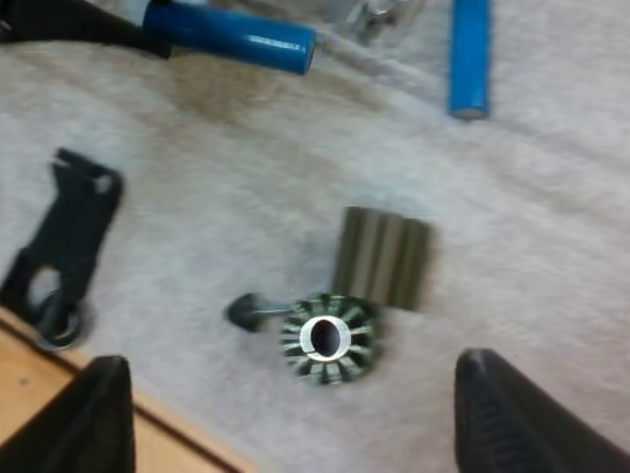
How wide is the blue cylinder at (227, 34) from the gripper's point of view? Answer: 17 mm
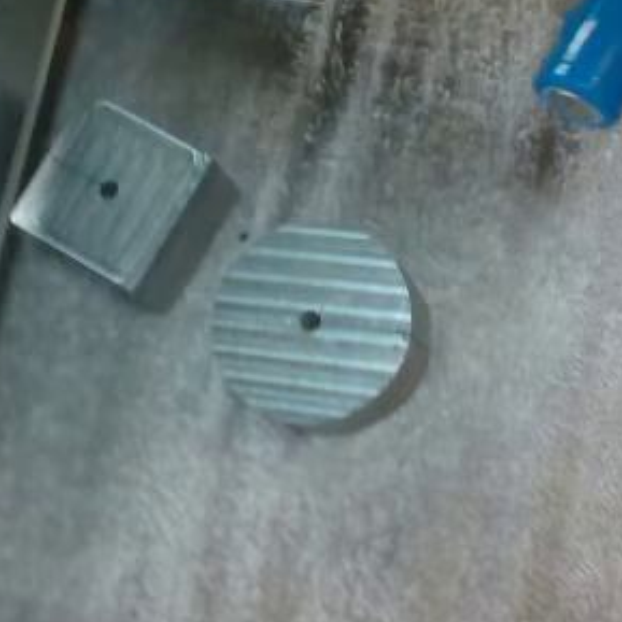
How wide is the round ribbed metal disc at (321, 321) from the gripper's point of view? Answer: 51 mm
